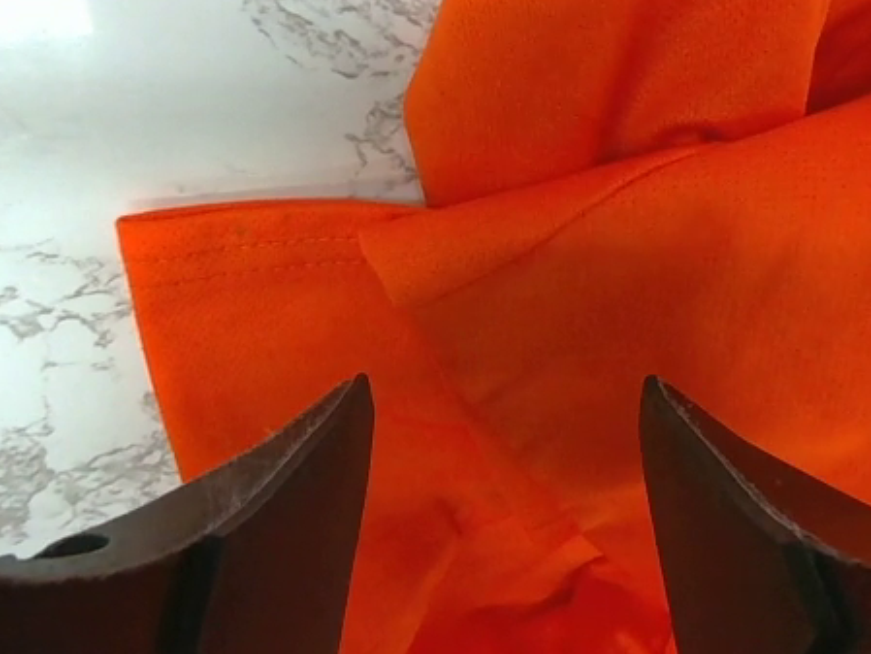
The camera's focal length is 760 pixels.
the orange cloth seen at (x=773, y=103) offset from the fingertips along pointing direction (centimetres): 4.1
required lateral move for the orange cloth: right
